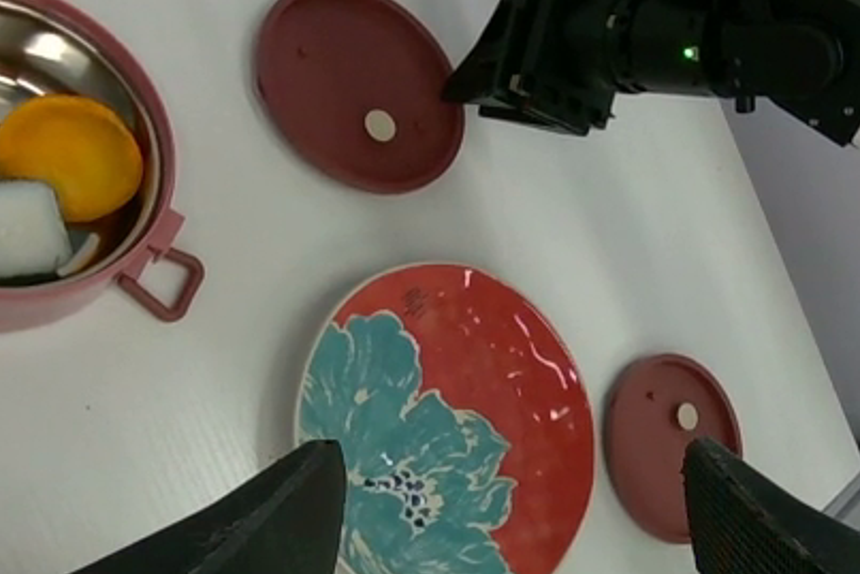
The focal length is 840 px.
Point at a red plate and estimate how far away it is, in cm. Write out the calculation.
Pixel: (342, 56)
Edge pixels: (276, 5), (443, 172)
Size in pixels = √((443 - 276)² + (172 - 5)²) = 236 px
Real size ≈ 14.3 cm
Depth = focal length · real size / size in pixels = 840 · 14.3 / 236 = 50.9 cm
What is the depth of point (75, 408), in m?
0.401
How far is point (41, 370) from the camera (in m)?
0.395
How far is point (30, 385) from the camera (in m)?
0.391
